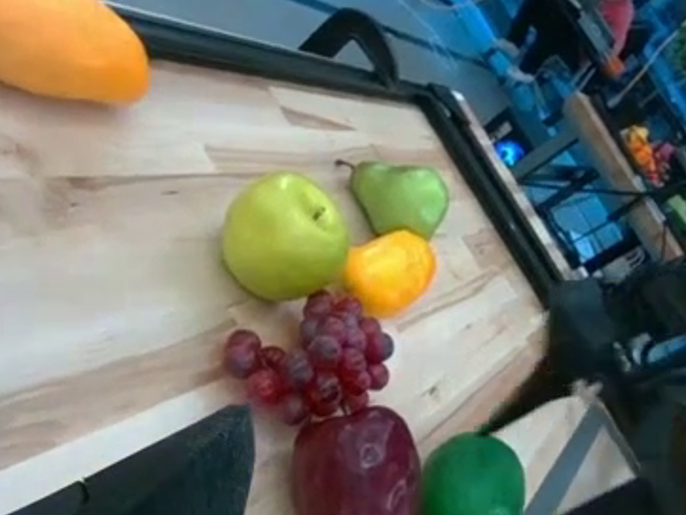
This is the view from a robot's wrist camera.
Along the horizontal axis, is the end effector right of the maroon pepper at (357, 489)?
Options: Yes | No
Yes

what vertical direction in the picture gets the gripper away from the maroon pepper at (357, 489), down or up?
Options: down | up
up

